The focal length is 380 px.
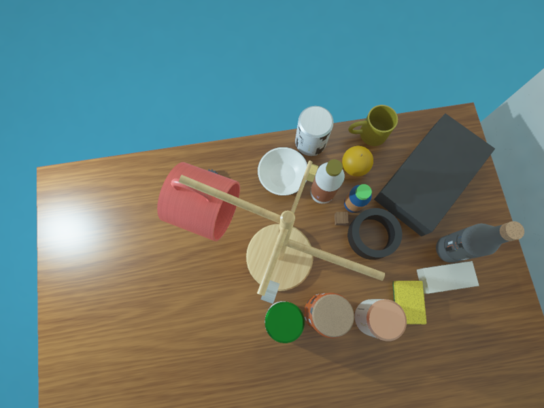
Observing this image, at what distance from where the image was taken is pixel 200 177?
503mm

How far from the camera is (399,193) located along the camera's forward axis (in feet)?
2.631

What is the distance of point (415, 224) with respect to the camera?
0.810m

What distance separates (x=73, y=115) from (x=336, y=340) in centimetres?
158.5

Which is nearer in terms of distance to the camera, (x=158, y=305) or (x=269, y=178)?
(x=158, y=305)

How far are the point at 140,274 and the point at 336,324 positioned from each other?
0.434 m

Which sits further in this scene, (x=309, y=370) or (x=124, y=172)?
(x=124, y=172)

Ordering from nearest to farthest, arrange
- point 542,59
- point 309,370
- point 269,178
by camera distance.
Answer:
point 309,370, point 269,178, point 542,59

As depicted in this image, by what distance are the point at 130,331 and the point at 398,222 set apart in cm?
61.0

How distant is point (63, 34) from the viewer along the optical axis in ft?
6.063

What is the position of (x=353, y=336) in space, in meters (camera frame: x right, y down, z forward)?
(0.170, 0.277, 0.787)

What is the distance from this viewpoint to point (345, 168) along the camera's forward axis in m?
0.846

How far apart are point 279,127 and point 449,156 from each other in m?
1.003

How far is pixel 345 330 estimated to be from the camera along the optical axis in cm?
64.9

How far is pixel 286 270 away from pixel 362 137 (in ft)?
1.189

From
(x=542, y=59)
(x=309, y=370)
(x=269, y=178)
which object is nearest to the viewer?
(x=309, y=370)

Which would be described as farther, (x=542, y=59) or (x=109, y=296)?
(x=542, y=59)

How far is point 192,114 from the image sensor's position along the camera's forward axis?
1742 mm

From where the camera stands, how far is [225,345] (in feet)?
2.563

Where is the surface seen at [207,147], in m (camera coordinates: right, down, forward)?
(-0.153, -0.135, 0.891)

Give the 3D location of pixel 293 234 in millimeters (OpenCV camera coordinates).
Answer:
(47, 67, 826)

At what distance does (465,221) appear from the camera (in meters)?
0.849

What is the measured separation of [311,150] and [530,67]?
1598 millimetres
